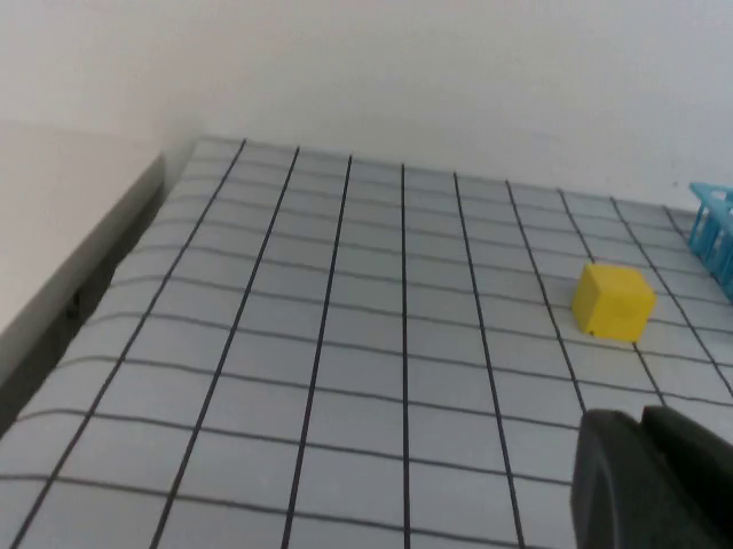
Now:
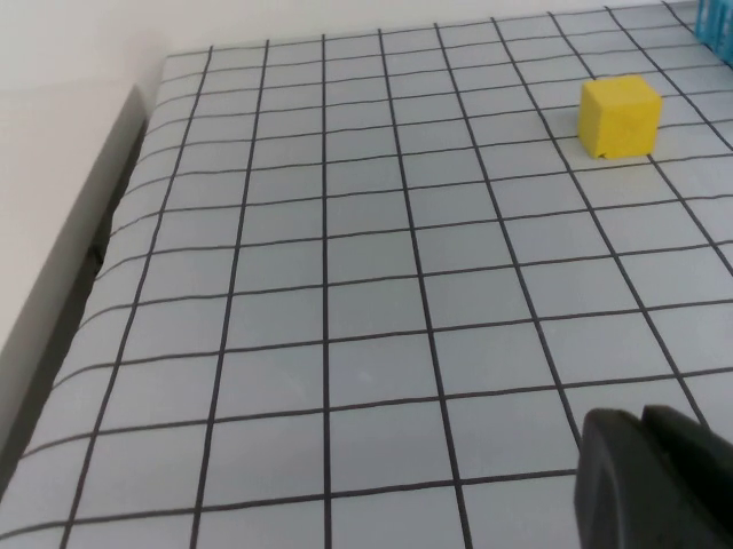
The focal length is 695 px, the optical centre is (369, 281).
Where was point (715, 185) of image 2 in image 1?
[691, 387]
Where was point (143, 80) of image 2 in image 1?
[170, 151]
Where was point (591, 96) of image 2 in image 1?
[591, 277]
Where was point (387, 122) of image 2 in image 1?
[397, 250]
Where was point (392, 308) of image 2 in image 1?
[373, 428]
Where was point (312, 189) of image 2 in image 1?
[315, 293]
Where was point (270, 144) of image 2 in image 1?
[283, 241]
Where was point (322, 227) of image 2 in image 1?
[318, 332]
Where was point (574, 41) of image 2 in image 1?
[578, 221]
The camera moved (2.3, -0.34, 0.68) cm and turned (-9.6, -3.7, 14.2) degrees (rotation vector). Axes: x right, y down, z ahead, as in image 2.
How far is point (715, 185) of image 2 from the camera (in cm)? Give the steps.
Match in image 1: (691, 387)
Lens distortion: small
Corrected for the turn = (691, 387) rotated by (9.6, 3.7, -14.2) degrees = (749, 182)
Parallax in x = 749 − 715 = 34 px
Pixels from centre = 749 − 369 = 380 px
Depth = (focal length × move right − pixels from centre × move ahead) / parallax = (695 × 2.3 − 380 × 0.68) / 34 = (1598.5 − 258.4) / 34 = 1340.1 / 34 = 39.4 cm
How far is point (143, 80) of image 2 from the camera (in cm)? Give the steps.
Match in image 1: (170, 151)
Lens distortion: small
Corrected for the turn = (170, 151) rotated by (9.6, 3.7, -14.2) degrees = (170, 80)
Parallax in x = 170 − 143 = 27 px
Pixels from centre = 170 − 369 = -199 px
Depth = (focal length × move right − pixels from centre × move ahead) / parallax = (695 × 2.3 − (-199) × 0.68) / 27 = (1598.5 − (-135.32)) / 27 = 1733.82 / 27 = 64.2 cm
